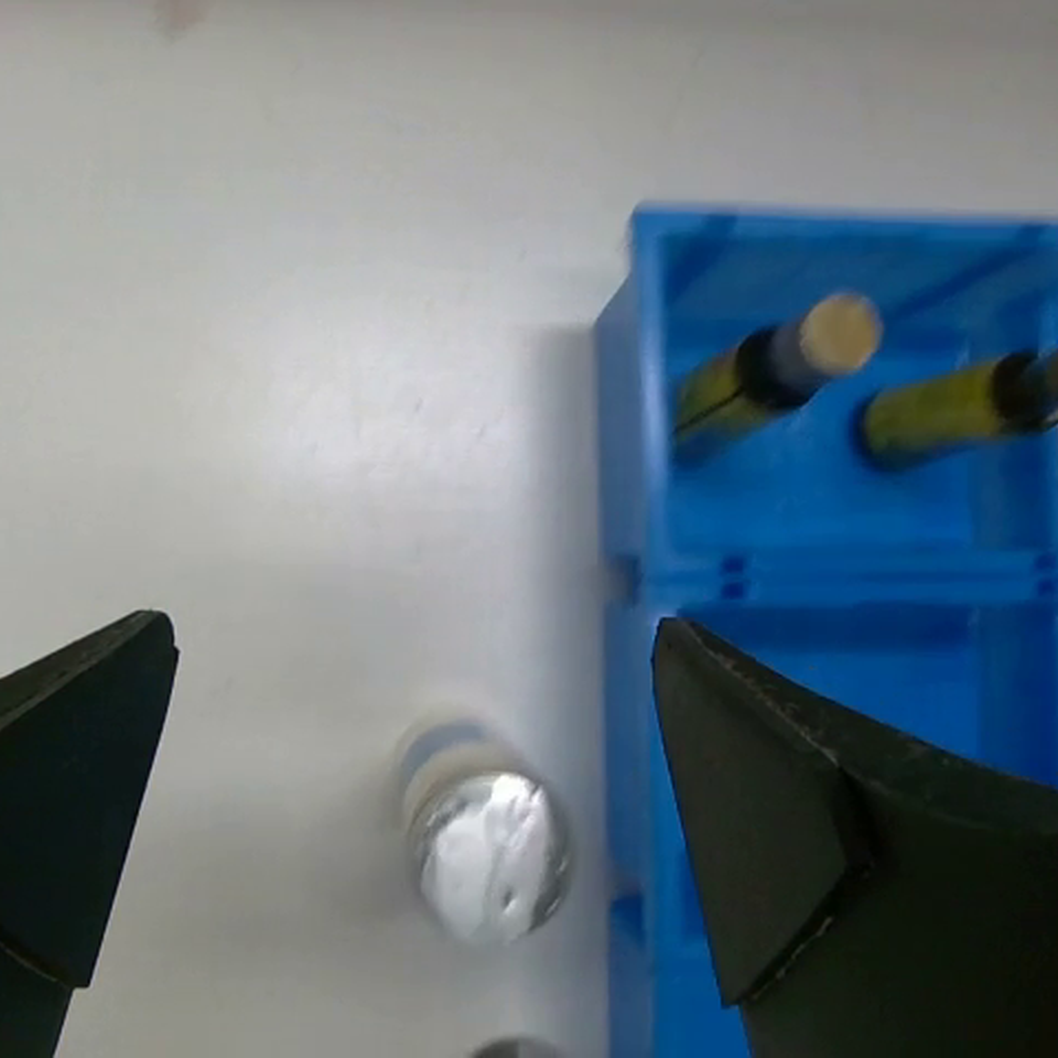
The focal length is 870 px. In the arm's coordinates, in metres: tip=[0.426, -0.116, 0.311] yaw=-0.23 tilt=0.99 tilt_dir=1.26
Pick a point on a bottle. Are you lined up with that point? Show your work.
Bottle: pixel (1012, 395)
Going straight down, the gripper lands at: (363, 630)
Offset right in the image ≈ 0.262 m
Offset up in the image ≈ 0.098 m
Image right, in the arm's axes = (cos(yaw), sin(yaw)) = (cos(-0.23), sin(-0.23)) = (0.974, -0.228)
Image up, in the arm's axes = (-sin(yaw), cos(yaw)) = (0.228, 0.974)
Move = offset right × image right + offset up × image up = 0.262 × (0.974, -0.228) + 0.098 × (0.228, 0.974) = (0.278, 0.036) m
Target = tip + move = (0.426, -0.116) + (0.278, 0.036) = (0.704, -0.080) m
Distance to move = √(0.278² + 0.036²) = 0.280 m
Lined up (within 0.02 m)? 0.280 ≥ 0.02, so no
